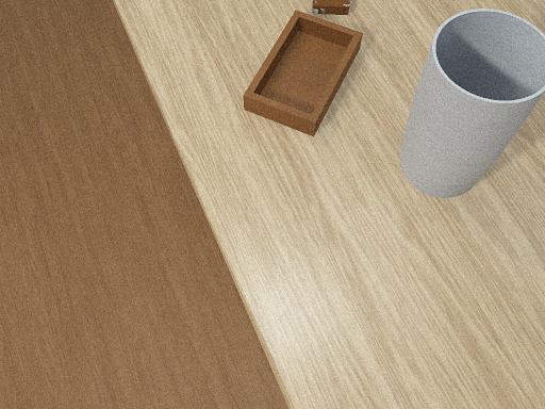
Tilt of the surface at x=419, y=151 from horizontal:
87 deg
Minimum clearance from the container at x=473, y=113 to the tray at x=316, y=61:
3.2 inches
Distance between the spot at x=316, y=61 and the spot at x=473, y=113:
9.4 inches
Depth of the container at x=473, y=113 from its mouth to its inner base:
5.9 inches
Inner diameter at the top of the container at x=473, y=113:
3.4 inches
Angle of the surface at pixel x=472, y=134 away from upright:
1 deg
